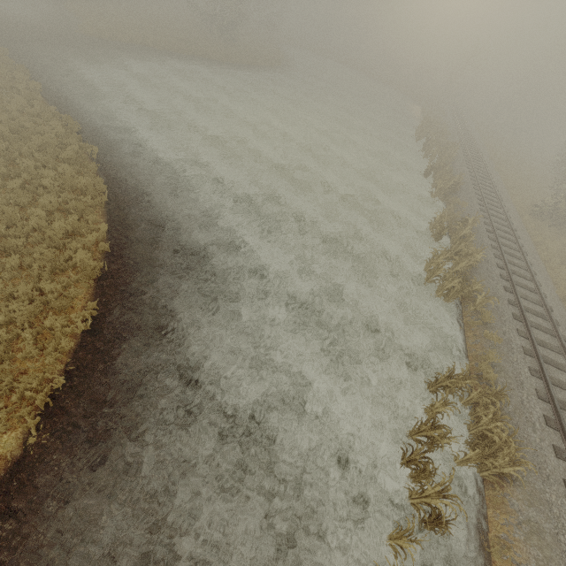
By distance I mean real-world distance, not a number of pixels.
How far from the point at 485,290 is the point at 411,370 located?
6915 millimetres

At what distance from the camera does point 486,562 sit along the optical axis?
7129 millimetres

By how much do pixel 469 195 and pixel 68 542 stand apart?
2790 cm

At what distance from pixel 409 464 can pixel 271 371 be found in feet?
15.3

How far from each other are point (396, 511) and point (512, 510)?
10.6 feet

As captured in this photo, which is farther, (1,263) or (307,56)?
(307,56)

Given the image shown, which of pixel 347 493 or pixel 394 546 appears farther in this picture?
pixel 347 493

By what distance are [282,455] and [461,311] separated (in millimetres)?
10799

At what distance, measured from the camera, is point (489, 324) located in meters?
12.5

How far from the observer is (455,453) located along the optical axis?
9.00m

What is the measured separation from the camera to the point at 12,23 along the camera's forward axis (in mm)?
23719

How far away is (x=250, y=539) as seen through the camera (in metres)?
6.39

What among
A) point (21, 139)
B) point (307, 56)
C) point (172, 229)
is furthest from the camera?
point (307, 56)

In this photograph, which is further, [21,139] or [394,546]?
[21,139]

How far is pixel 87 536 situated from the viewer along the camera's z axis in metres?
5.74

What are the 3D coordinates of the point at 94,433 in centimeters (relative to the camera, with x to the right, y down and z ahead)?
(-457, 365, 685)

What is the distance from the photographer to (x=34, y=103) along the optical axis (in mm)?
15422

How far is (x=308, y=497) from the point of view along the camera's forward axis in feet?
23.7

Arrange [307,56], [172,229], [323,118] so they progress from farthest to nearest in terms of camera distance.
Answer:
[307,56], [323,118], [172,229]

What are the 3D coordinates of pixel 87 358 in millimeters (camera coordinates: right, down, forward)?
(-5464, 2109, 7895)

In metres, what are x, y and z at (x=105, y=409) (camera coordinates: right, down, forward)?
(-4.54, 3.23, 7.25)
